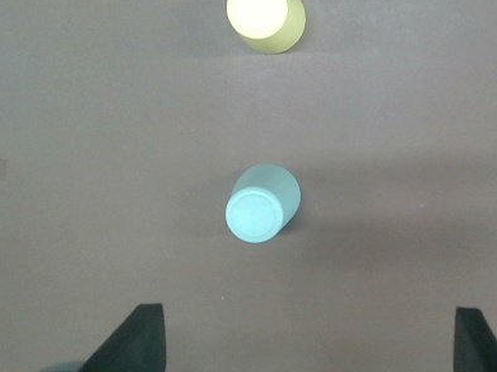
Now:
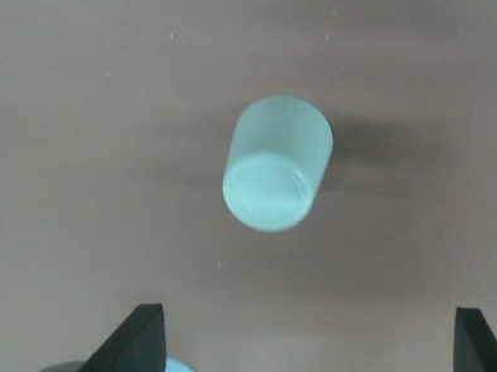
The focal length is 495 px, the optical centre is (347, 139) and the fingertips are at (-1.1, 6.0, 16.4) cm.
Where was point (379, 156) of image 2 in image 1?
[335, 202]
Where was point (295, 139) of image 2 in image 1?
[273, 182]
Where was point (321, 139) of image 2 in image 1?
[291, 186]
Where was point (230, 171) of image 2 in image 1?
[230, 202]
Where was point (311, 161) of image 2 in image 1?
[285, 196]
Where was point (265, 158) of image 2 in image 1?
[254, 191]
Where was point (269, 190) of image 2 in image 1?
[256, 212]
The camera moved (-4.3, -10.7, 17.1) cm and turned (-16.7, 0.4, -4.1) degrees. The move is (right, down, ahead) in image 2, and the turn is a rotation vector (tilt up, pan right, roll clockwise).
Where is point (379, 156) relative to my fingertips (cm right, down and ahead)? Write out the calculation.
Match in image 1: (335, 202)
Lens distortion: small
With the camera's turn undone = (335, 202) rotated by (16.7, -0.4, 4.1) degrees = (332, 56)
Disparity in y = 56 - 156 = -100 px
Pixels from centre = 56 - 139 = -83 px
Depth = (focal length × move down - pixels from centre × move ahead) / disparity = (495 × (-10.7) - (-83) × 17.1) / (-100) = (-5296.5 - (-1419.3)) / (-100) = -3877.2 / (-100) = 38.8 cm
Right of the camera = (x - centre x) × depth / focal length = (379 - 347) × 38.8 / 495 = 2.5 cm
Down from the camera = (y - centre y) × depth / focal length = (156 - 139) × 38.8 / 495 = 1.3 cm
From the fingertips = (right, down, depth) - fingertips = (2.5, 1.3, 38.8) - (-1.1, 6.0, 16.4) = (3.6, -4.7, 22.4) cm
Between the fingers? no
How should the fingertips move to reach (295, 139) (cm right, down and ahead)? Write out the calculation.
Match in image 1: (273, 182)
Lens distortion: small
With the camera's turn undone = (273, 182) rotated by (16.7, -0.4, 4.1) degrees = (270, 31)
Disparity in y = 31 - 139 = -108 px
Pixels from centre = 31 - 139 = -108 px
Depth = (focal length × move down - pixels from centre × move ahead) / disparity = (495 × (-10.7) - (-108) × 17.1) / (-108) = (-5296.5 - (-1846.8)) / (-108) = -3449.7 / (-108) = 31.9 cm
Right of the camera = (x - centre x) × depth / focal length = (295 - 347) × 31.9 / 495 = -3.4 cm
Down from the camera = (y - centre y) × depth / focal length = (139 - 139) × 31.9 / 495 = 0.0 cm
From the fingertips = (right, down, depth) - fingertips = (-3.4, 0.0, 31.9) - (-1.1, 6.0, 16.4) = (-2.3, -6.0, 15.5) cm
Between the fingers? no
